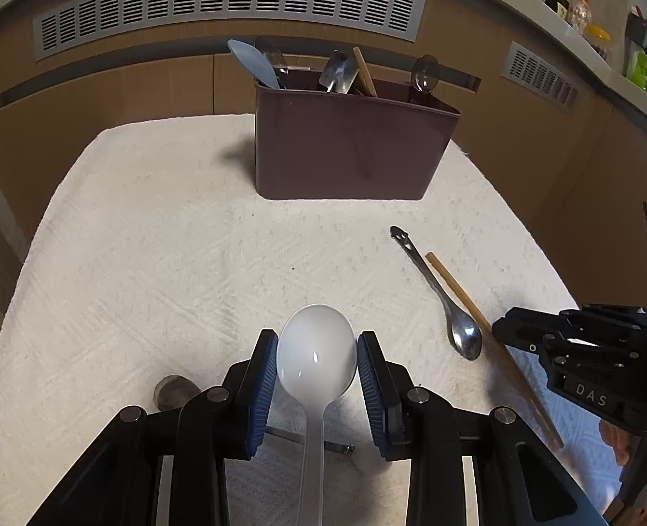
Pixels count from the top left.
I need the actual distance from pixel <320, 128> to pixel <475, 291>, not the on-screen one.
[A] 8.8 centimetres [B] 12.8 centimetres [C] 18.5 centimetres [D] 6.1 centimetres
C
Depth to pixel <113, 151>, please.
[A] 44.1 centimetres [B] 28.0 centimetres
B
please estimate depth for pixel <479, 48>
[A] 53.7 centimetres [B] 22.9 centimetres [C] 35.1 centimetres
C
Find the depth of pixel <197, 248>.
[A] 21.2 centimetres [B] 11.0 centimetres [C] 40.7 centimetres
A
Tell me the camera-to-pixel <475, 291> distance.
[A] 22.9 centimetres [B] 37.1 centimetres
A
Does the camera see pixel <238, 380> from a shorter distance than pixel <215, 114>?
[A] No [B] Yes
B
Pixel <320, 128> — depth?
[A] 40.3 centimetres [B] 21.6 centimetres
B
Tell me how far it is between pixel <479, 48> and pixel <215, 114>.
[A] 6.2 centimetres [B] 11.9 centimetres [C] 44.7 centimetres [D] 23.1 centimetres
C
